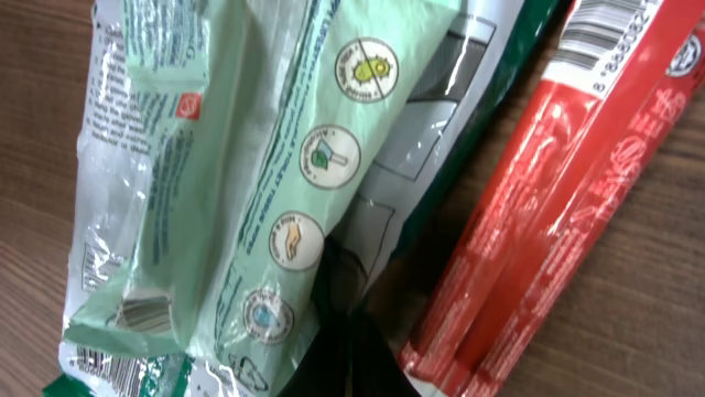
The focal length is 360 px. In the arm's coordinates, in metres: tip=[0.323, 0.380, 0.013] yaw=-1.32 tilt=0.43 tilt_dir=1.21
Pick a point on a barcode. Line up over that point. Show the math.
Barcode: at (116, 369)
Spot straight below the gripper: (373, 292)
Gap right in the picture ≈ -0.111 m
Gap up in the picture ≈ -0.050 m
Picture right, in the arm's axes = (cos(yaw), sin(yaw)) = (cos(-1.32), sin(-1.32)) = (0.248, -0.969)
Picture up, in the arm's axes = (-sin(yaw), cos(yaw)) = (0.969, 0.248)
Move = gap right × picture right + gap up × picture up = -0.111 × (0.248, -0.969) + (-0.050) × (0.969, 0.248) = (-0.076, 0.095) m
Goal = tip + move = (0.323, 0.380) + (-0.076, 0.095) = (0.247, 0.475) m
Distance to move = √((-0.076)² + 0.095²) = 0.122 m
Already lined up (within 0.02 m)? 0.122 ≥ 0.02, so no
